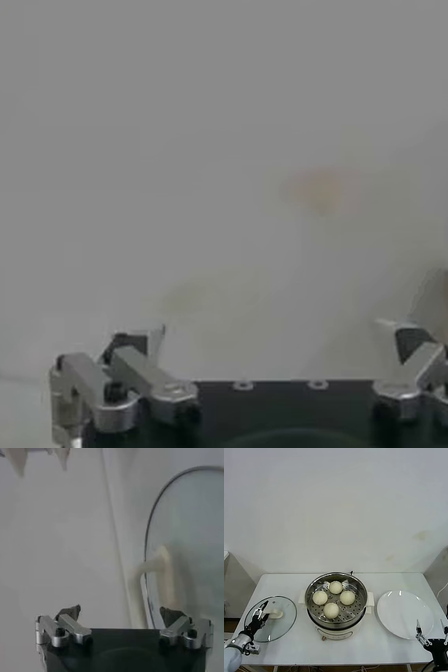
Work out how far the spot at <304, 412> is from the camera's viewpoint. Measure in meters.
about 0.153 m
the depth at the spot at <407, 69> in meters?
about 0.723 m
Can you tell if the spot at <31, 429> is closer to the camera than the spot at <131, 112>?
yep
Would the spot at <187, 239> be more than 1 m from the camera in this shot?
nope
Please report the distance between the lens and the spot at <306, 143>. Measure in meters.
about 0.714 m
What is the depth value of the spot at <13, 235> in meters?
about 0.702 m
